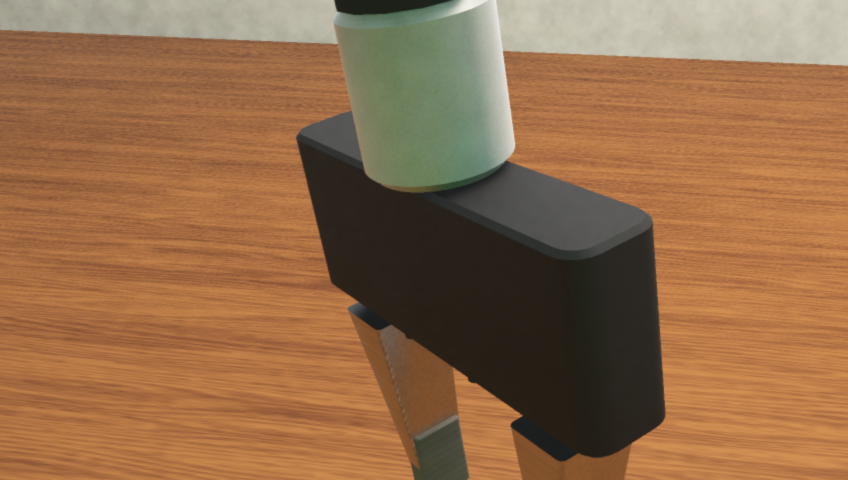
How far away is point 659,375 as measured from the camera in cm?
22.7

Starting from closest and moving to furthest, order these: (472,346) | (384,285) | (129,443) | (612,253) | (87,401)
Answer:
(612,253) → (472,346) → (384,285) → (129,443) → (87,401)

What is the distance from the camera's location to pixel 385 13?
22.3cm

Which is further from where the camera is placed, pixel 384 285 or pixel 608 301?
pixel 384 285

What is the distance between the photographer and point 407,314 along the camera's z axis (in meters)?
0.28

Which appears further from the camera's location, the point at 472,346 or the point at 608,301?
the point at 472,346

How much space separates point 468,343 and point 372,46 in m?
0.08

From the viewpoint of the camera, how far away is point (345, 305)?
1205mm

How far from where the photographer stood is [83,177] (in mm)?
1611

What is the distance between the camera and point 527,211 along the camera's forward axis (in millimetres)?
225

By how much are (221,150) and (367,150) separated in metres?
1.54

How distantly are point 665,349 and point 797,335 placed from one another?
0.17 metres

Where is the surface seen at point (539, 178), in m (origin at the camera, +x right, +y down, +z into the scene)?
(0.030, -0.016, 0.241)

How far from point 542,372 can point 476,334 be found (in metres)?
0.03

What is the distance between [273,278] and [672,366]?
1.762ft

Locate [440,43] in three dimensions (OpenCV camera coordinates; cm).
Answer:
(0.4, -4.7, 22.5)

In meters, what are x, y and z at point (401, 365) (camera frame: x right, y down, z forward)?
(-0.008, 0.043, 0.320)

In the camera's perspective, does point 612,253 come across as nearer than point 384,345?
Yes

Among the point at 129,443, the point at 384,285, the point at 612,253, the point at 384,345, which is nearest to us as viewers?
the point at 612,253

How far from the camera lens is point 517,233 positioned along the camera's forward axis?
0.708ft

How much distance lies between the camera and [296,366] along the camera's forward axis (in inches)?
42.36

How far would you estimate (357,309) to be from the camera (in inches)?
12.82

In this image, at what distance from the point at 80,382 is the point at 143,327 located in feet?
0.41
